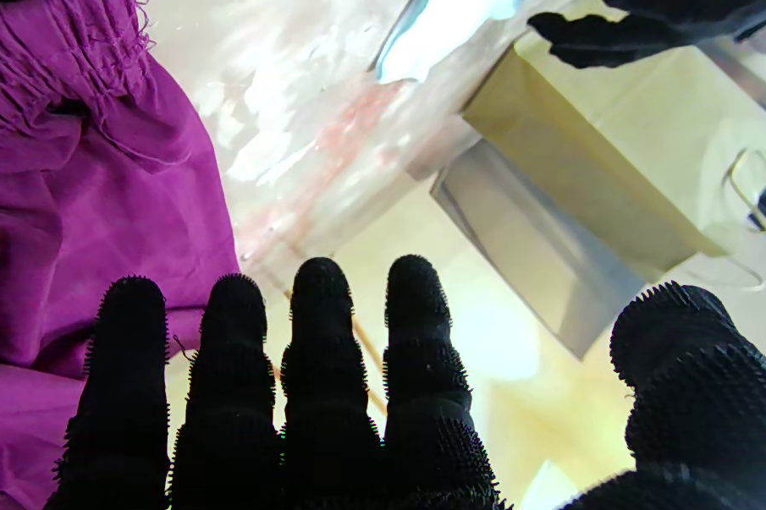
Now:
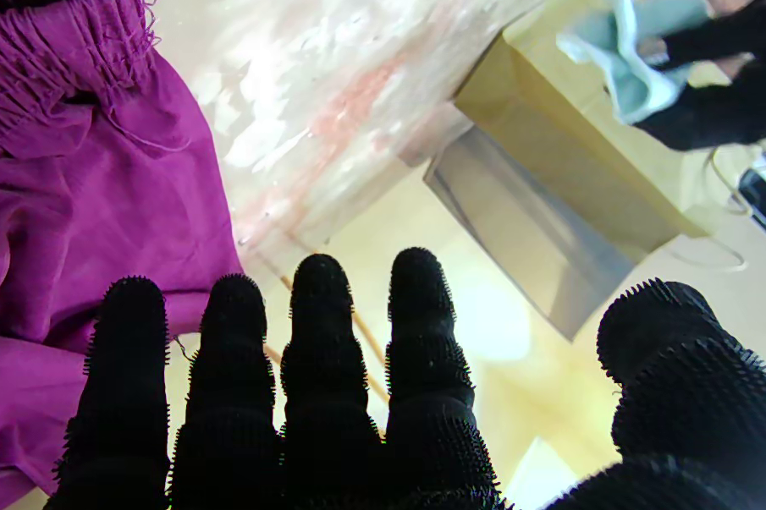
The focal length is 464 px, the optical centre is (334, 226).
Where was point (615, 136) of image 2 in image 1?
[630, 151]
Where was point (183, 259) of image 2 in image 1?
[183, 275]
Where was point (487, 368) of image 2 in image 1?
[494, 387]
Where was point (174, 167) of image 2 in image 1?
[173, 181]
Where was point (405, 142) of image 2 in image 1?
[412, 155]
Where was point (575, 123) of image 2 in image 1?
[589, 138]
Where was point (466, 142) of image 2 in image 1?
[474, 156]
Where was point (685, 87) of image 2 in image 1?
moved
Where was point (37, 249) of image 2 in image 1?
[21, 270]
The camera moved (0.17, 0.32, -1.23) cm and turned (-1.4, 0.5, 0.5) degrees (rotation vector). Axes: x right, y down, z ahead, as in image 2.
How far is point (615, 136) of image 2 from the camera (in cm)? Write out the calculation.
Same point in image 1: (630, 151)
Lens distortion: small
Corrected for the turn = (630, 151) rotated by (1.4, -0.5, -0.5) degrees = (625, 137)
Parallax in x = 625 − 615 = 10 px
Pixels from centre = 625 − 334 = 291 px
Depth = (focal length × move right − pixels from centre × move ahead) / parallax = (464 × 0.17 − 291 × (-1.23)) / 10 = (78.88 − (-357.93)) / 10 = 436.81 / 10 = 43.7 cm
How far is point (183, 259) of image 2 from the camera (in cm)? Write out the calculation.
Same point in image 1: (183, 275)
Lens distortion: small
Corrected for the turn = (183, 275) rotated by (1.4, -0.5, -0.5) degrees = (179, 265)
Parallax in y = 265 − 259 = 6 px, too small to triangulate
Estimated depth ≈ 29.3 cm
